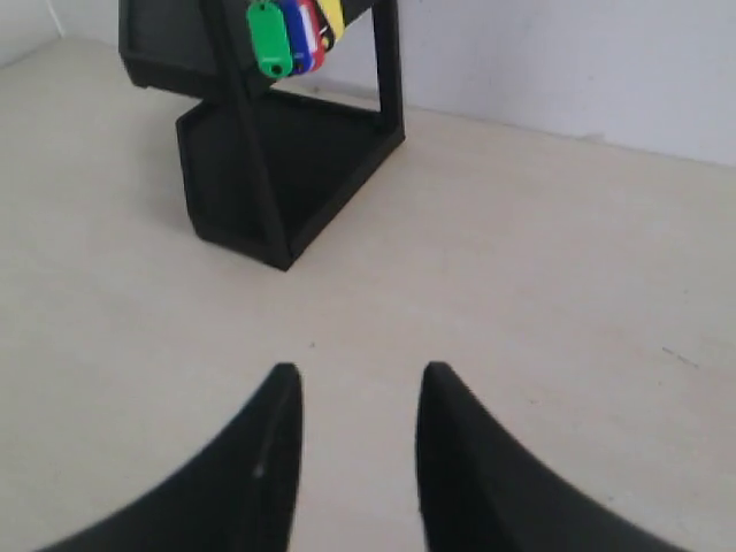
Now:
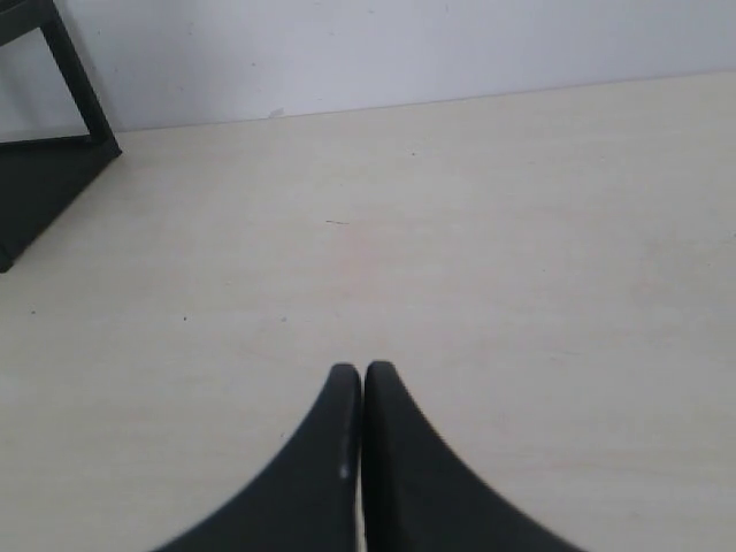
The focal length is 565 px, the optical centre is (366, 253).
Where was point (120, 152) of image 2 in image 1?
[404, 138]
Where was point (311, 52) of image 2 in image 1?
[672, 82]
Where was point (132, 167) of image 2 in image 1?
[414, 162]
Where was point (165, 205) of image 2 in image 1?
[450, 236]
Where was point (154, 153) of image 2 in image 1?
[439, 150]
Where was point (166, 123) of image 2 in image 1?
[455, 111]
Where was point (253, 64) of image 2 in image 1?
[589, 78]
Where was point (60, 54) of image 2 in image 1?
[382, 28]
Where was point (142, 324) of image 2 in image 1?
hidden
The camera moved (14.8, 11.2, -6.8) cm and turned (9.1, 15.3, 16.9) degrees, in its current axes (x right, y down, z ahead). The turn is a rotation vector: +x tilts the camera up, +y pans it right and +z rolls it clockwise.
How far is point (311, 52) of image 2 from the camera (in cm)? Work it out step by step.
Same point in image 1: (672, 82)
Lens distortion: small
With the camera's turn undone = (672, 82) rotated by (-9.1, -15.3, -16.9) degrees = (451, 136)
Disparity in x = 451 − 311 = 140 px
Pixels from centre = 451 − 366 = 85 px
Depth = (focal length × move right − pixels from centre × move ahead) / disparity = (565 × 14.8 − 85 × (-6.8)) / 140 = (8362 − (-578)) / 140 = 8940 / 140 = 63.9 cm
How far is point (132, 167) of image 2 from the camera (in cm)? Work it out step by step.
Same point in image 1: (414, 162)
Lens distortion: small
With the camera's turn undone = (414, 162) rotated by (-9.1, -15.3, -16.9) degrees = (248, 263)
Disparity in x = 248 − 132 = 116 px
Pixels from centre = 248 − 366 = -118 px
Depth = (focal length × move right − pixels from centre × move ahead) / disparity = (565 × 14.8 − (-118) × (-6.8)) / 116 = (8362 − 802.4) / 116 = 7559.6 / 116 = 65.2 cm
